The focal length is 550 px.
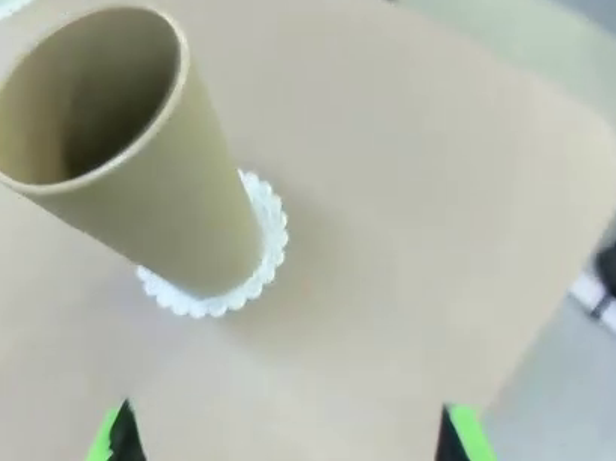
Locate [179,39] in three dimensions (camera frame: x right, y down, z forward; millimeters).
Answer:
(-44, -67, 181)

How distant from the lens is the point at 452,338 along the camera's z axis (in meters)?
0.281

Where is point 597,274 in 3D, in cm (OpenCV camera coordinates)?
(64.9, 9.0, 110.8)

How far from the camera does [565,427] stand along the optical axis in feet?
3.301

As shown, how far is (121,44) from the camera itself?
0.212m

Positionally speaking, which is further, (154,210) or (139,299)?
(139,299)

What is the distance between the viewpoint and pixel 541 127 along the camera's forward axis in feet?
1.054

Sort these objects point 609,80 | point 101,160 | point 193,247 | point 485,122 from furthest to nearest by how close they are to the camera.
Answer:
1. point 609,80
2. point 485,122
3. point 101,160
4. point 193,247

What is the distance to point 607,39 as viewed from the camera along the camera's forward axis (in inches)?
55.25

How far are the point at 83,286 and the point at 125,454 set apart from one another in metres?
0.239

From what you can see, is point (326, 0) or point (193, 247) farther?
point (326, 0)

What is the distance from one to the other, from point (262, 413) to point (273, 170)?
0.482 ft

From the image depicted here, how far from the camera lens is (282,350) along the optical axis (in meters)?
0.294

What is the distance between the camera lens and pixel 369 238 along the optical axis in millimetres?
311

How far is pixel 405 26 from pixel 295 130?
11.6 centimetres

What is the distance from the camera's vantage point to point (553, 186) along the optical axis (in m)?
0.305

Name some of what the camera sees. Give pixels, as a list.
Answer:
- brown cup (119, 142)

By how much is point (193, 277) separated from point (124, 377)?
86 mm
